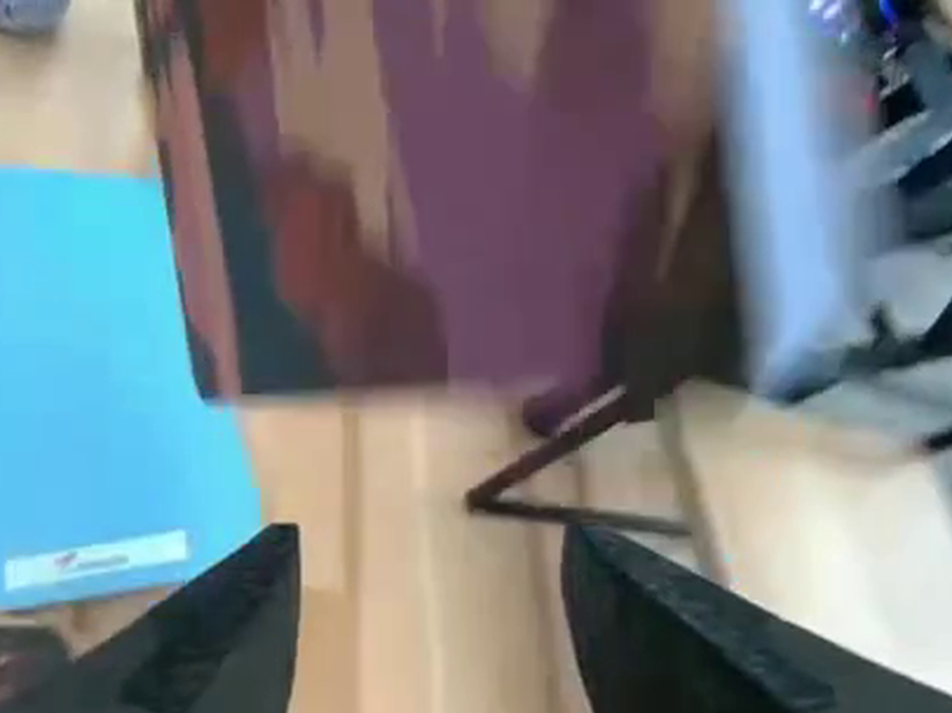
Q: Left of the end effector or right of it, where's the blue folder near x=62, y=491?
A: left
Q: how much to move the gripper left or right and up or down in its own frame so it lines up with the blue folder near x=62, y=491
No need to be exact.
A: left by 6 inches, down by 3 inches
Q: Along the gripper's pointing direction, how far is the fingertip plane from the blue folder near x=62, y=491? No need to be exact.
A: about 8 inches
